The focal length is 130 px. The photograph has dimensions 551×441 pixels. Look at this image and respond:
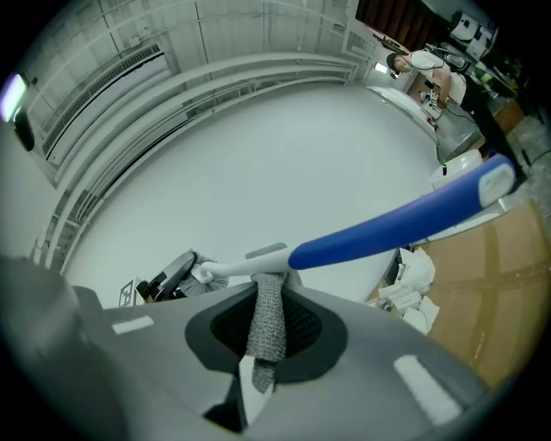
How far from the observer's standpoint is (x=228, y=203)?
0.728 m

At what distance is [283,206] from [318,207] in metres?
0.199

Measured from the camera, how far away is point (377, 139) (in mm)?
1007

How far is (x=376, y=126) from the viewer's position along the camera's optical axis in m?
1.113

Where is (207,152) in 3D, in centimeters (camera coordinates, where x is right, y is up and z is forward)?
(-51.5, 50.6, 88.4)

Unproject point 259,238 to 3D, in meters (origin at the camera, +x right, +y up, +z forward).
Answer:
(-0.072, -0.107, 0.659)

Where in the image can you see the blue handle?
[405, 227]

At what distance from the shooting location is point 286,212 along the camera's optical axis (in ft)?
2.336

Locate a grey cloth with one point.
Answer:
(266, 322)

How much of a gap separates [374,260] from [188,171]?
4.363 feet

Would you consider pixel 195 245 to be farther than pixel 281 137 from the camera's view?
No

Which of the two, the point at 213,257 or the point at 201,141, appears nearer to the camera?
the point at 213,257

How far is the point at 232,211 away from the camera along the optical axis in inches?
27.97

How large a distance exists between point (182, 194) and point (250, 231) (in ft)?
1.766

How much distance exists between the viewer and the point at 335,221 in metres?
0.693

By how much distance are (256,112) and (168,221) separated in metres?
1.241

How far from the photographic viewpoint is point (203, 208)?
71.6 cm

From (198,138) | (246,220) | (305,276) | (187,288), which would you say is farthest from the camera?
(198,138)

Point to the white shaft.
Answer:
(249, 266)

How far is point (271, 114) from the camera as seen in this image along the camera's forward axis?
3.516ft
